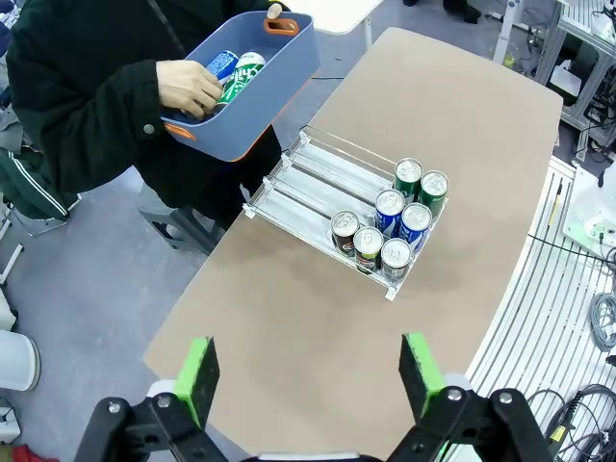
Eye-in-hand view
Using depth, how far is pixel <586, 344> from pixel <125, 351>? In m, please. 1.99
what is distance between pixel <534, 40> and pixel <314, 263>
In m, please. 2.62
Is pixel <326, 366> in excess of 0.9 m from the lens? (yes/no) no
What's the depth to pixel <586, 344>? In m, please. 0.65
